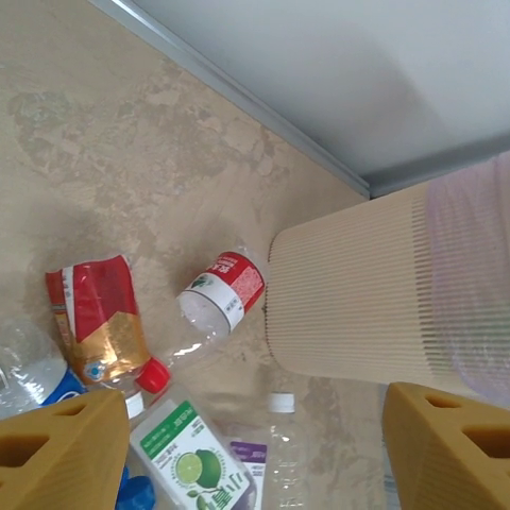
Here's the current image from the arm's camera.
What's the approach-axis offset to the red label at (233,268) from the fingertips? In mm, please. Number only.
Answer:
298
Relative to the gripper, is the red label at (233,268) on the left?
Answer:
yes
